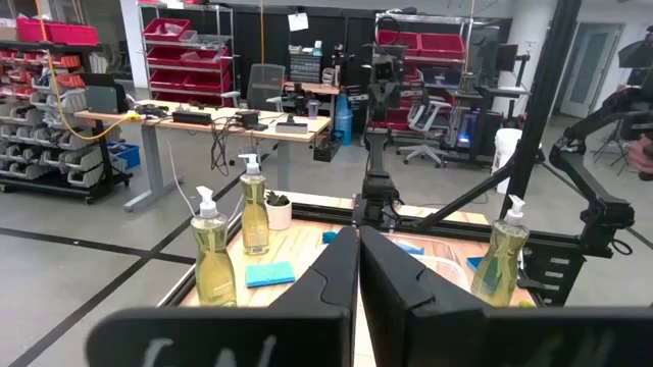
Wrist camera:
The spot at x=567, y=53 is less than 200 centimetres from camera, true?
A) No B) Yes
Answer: B) Yes
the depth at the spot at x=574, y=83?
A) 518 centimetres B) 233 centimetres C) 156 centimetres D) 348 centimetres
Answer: A) 518 centimetres
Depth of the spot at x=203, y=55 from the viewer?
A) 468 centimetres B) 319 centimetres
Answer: A) 468 centimetres
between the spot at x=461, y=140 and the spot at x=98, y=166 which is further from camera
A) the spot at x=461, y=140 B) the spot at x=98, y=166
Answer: A) the spot at x=461, y=140
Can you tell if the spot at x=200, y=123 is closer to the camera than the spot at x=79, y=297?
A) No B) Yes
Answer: A) No
